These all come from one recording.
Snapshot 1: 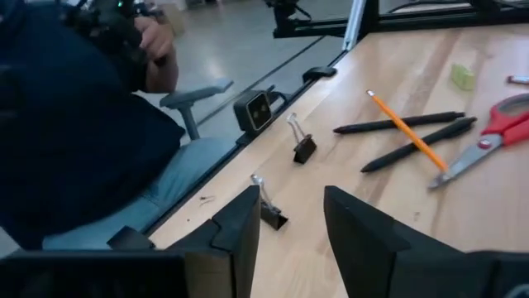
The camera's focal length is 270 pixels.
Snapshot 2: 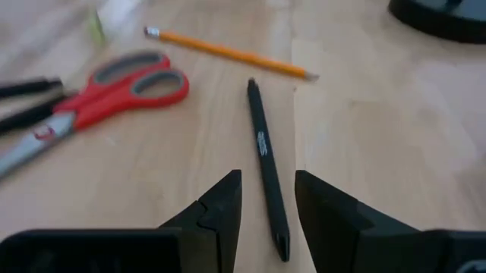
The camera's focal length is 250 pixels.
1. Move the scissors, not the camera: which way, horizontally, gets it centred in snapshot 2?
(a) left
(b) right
(b)
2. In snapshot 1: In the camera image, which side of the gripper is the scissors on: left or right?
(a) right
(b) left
(a)
